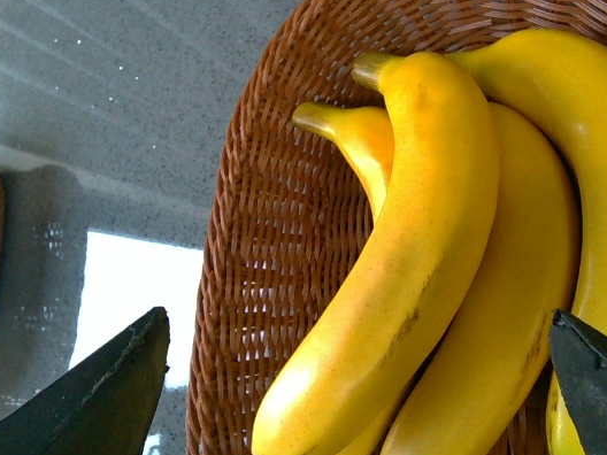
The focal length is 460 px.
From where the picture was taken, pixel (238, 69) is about 351 mm away.
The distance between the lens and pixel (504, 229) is 172 mm.
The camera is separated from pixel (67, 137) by 476 mm.
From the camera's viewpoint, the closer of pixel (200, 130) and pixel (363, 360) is pixel (363, 360).
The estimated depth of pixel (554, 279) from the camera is 162 mm.
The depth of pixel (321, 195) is 270 mm.
